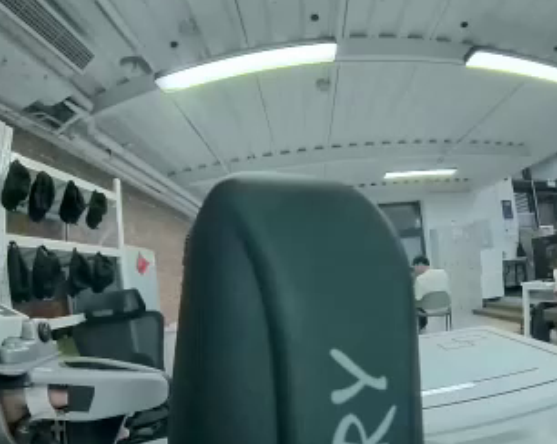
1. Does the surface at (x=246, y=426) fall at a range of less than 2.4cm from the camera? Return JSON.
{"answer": false}
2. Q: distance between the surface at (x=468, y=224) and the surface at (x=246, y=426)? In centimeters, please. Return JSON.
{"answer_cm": 605.2}
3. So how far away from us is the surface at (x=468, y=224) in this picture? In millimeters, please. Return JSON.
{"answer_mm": 4808}
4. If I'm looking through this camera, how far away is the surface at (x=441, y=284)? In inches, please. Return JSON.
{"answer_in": 121.0}
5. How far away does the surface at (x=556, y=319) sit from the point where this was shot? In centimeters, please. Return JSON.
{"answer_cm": 131.9}
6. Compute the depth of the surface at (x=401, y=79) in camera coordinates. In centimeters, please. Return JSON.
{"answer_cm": 255.7}
